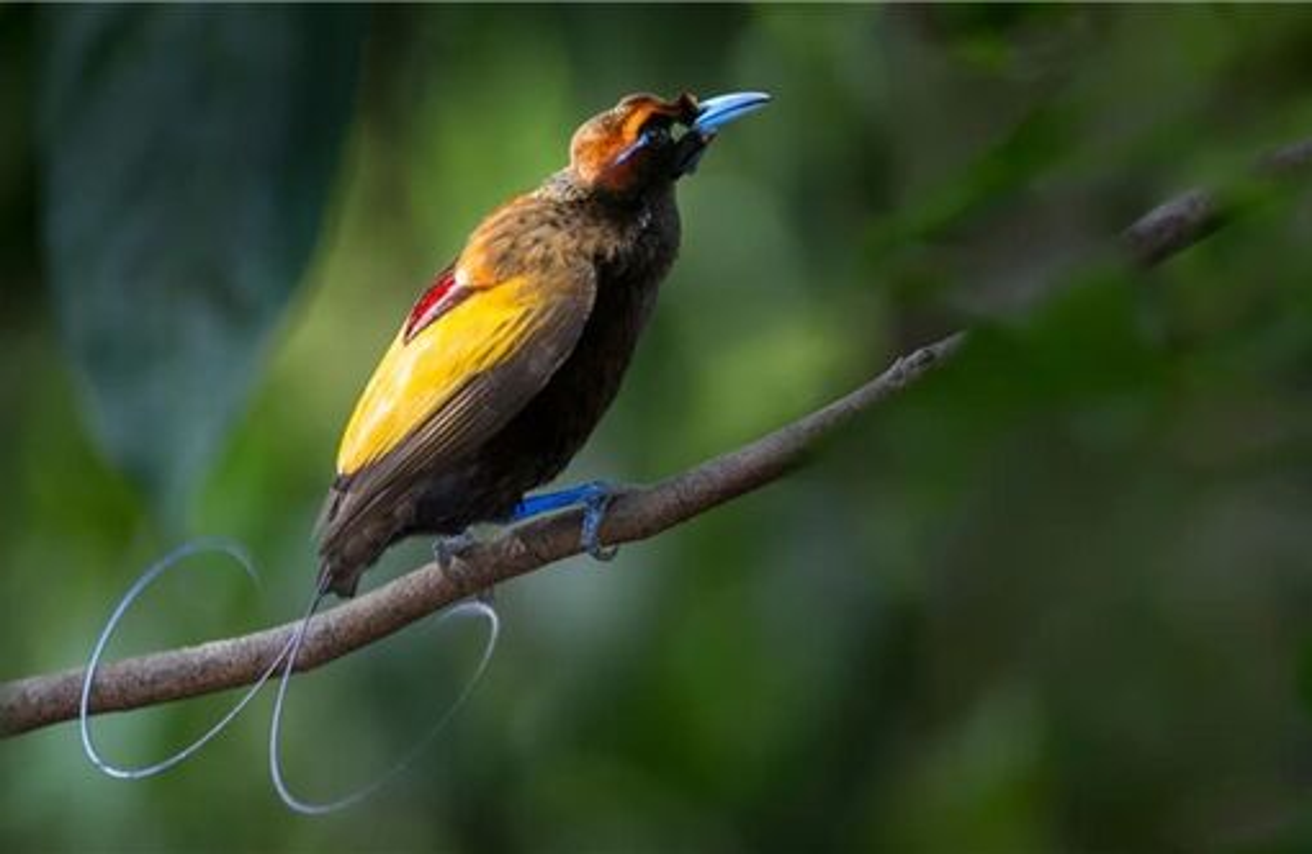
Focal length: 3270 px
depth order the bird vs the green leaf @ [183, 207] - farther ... The green leaf
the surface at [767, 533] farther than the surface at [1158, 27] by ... 2 feet
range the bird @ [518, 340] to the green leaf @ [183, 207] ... 1 foot
